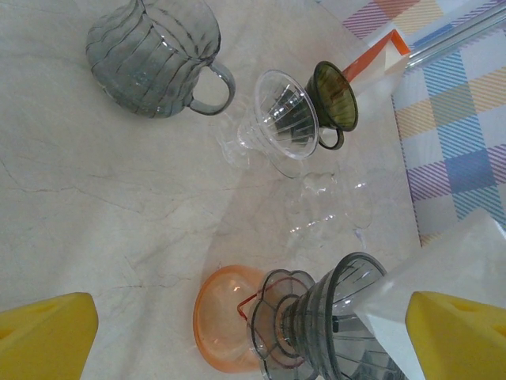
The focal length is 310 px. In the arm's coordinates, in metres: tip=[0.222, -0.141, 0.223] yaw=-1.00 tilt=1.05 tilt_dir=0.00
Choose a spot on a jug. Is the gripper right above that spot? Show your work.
Jug: pixel (150, 51)
Where the gripper would land: (65, 309)
Error right in the image ≈ 0.007 m
Error up in the image ≈ 0.196 m
Image right, in the arm's axes = (cos(yaw), sin(yaw)) = (cos(-1.00), sin(-1.00)) = (0.540, -0.841)
Image up, in the arm's axes = (-sin(yaw), cos(yaw)) = (0.841, 0.540)
Move = error right * image right + error up * image up = 0.007 * (0.540, -0.841) + 0.196 * (0.841, 0.540) = (0.169, 0.100) m
Goal = tip + move = (0.222, -0.141) + (0.169, 0.100) = (0.391, -0.041) m
Distance to move = sqrt(0.169^2 + 0.100^2) = 0.196 m
Lined up (within 0.02 m)? 0.196 >= 0.02, so no
